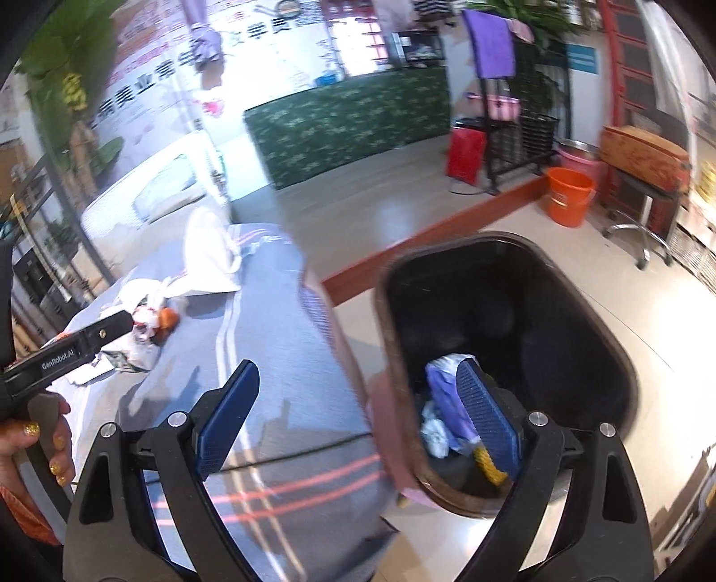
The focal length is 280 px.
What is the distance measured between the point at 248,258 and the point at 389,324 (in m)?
0.205

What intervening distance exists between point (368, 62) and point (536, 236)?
7.091 ft

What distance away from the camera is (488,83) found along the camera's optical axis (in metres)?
0.921

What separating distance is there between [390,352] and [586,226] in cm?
154.4

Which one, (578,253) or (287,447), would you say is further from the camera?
(578,253)

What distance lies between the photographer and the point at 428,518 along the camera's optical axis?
487 millimetres

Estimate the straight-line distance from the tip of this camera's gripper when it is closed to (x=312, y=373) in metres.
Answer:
0.067

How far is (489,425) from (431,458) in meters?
0.372

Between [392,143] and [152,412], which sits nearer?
[152,412]

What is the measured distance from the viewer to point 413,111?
2027mm

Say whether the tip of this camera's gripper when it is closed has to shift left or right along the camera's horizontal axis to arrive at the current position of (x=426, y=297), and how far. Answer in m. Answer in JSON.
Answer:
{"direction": "right", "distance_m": 0.087}

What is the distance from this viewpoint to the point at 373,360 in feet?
2.960

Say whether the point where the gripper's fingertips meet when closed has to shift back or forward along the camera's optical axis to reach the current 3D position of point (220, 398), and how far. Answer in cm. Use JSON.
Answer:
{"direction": "back", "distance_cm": 5.2}

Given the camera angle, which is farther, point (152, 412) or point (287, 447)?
point (152, 412)

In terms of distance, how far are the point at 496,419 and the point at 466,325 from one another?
34.6cm

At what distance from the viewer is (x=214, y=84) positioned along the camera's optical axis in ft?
5.197

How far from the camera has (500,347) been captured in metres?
0.396

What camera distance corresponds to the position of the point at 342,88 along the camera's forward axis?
1.737m

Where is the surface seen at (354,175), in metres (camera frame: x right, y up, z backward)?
(-0.040, 0.822, -1.850)

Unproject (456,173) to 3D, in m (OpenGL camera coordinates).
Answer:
(0.562, 0.686, -1.441)

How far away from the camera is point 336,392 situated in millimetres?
185

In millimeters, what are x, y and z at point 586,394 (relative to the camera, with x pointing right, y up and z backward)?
(223, -103, -190)

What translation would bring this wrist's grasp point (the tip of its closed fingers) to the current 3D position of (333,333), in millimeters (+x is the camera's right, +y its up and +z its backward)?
(-23, 1, -100)

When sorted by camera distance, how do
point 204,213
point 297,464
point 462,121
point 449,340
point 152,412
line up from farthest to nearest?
point 462,121 > point 449,340 > point 204,213 > point 152,412 > point 297,464

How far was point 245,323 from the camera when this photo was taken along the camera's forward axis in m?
0.227

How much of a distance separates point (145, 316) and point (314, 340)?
226mm

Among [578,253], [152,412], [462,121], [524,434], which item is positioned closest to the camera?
[524,434]
